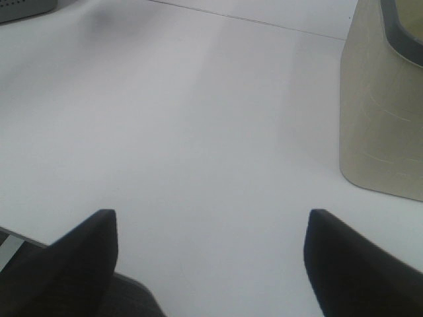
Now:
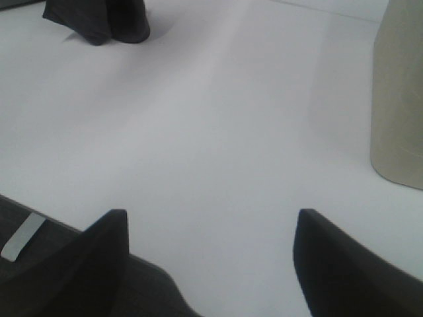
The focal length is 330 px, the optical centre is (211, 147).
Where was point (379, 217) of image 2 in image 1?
[348, 221]
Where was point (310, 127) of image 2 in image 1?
[282, 137]
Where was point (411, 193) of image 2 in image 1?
[378, 197]
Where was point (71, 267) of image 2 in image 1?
on the gripper
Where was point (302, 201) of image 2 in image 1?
[276, 207]
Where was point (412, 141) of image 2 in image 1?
[375, 147]
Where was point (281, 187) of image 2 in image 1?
[255, 194]
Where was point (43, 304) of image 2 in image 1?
on the gripper
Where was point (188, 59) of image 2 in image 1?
[164, 74]
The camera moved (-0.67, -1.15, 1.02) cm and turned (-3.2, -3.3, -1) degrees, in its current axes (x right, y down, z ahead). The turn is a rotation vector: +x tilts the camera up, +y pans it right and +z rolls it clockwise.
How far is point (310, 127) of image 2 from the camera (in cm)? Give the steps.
In image 1: (282, 137)
Lens distortion: small
Without the rotation = (282, 137) rotated by (3.2, 3.3, 1) degrees = (303, 120)
Disparity in x = 303 - 310 = -7 px, too small to triangulate
Estimated depth ≈ 46.3 cm
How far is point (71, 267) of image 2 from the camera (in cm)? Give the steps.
In image 1: it moves with the camera, so can't triangulate
Estimated depth ≈ 7.8 cm
